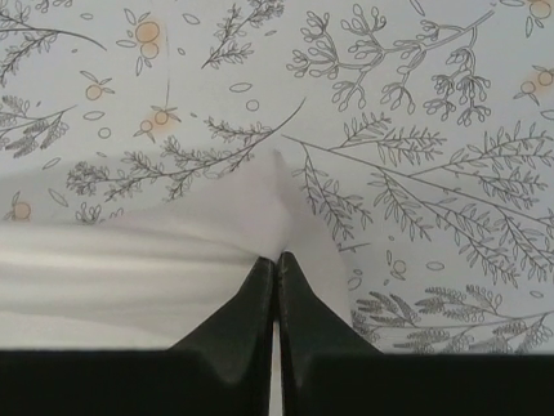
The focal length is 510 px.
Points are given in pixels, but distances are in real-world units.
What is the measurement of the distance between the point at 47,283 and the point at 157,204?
0.252ft

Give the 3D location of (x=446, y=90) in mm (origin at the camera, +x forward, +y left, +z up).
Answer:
(241, -82, 57)

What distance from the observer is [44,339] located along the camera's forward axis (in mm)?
271

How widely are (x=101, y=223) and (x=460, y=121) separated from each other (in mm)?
186

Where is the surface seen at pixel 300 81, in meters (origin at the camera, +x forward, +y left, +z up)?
(0.251, -0.012, 0.063)

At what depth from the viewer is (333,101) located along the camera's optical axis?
248 mm

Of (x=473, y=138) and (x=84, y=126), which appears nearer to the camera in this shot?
(x=473, y=138)

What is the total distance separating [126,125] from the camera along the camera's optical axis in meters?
0.261

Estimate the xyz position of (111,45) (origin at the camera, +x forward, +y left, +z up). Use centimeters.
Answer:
(26.4, 8.7, 8.5)

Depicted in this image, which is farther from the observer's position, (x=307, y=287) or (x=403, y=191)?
(x=403, y=191)

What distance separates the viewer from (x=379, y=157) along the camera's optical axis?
24.4 centimetres

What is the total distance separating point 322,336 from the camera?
0.085m

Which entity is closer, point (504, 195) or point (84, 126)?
point (504, 195)

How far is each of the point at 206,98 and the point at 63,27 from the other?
3.52 inches

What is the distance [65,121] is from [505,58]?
224mm

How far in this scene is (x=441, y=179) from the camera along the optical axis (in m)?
0.240

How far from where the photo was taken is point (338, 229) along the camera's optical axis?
0.245 m

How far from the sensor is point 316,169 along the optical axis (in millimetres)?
248

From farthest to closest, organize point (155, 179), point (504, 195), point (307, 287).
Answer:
point (155, 179) > point (504, 195) > point (307, 287)

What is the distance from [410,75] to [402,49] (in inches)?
0.53

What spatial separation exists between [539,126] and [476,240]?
0.061 metres

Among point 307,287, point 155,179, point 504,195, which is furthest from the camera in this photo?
point 155,179

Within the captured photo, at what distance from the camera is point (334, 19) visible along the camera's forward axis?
25.0 centimetres
